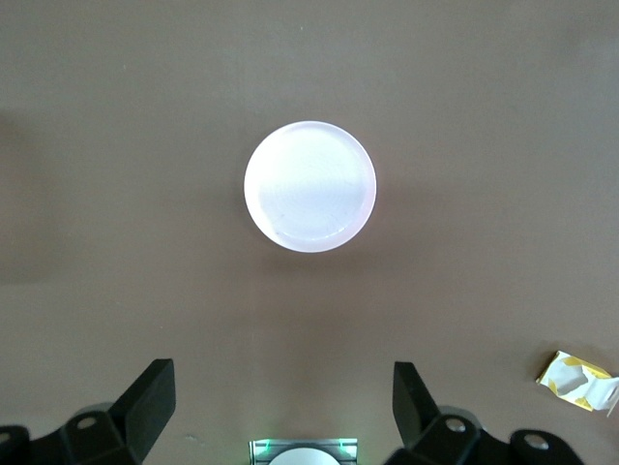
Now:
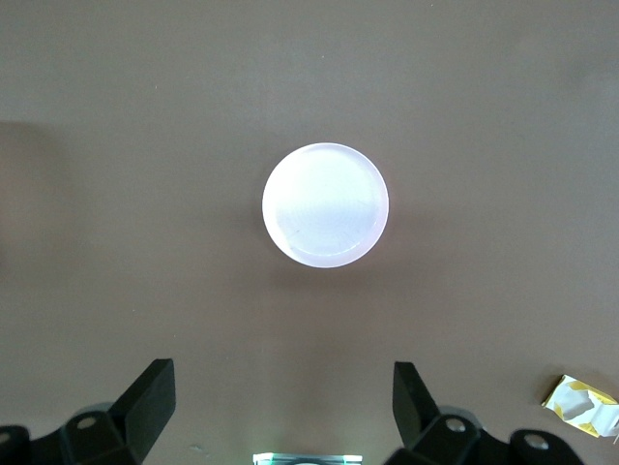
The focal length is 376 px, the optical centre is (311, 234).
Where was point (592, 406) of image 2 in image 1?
[586, 381]
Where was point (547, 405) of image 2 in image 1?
[542, 381]
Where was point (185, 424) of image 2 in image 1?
[178, 415]
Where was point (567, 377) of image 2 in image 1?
[561, 353]
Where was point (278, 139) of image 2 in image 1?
[257, 119]
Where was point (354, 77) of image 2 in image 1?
[335, 49]
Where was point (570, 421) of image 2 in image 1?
[564, 397]
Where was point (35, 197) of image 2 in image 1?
[4, 189]
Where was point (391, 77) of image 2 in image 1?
[374, 49]
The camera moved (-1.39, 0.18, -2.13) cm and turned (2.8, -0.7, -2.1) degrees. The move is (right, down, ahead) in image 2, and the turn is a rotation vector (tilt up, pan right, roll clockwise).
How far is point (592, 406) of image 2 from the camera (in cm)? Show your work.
In image 1: (586, 381)
Lens distortion: small
Corrected for the turn = (586, 381) rotated by (-2.8, 0.7, 2.1) degrees = (593, 415)
Disparity in y = 415 - 406 = 9 px, too small to triangulate
Estimated depth ~ 60.7 cm
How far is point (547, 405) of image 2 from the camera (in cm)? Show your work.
In image 1: (542, 381)
Lens distortion: small
Corrected for the turn = (542, 381) rotated by (-2.8, 0.7, 2.1) degrees = (547, 413)
Disparity in y = 413 - 405 = 8 px, too small to triangulate
Estimated depth ~ 62.7 cm
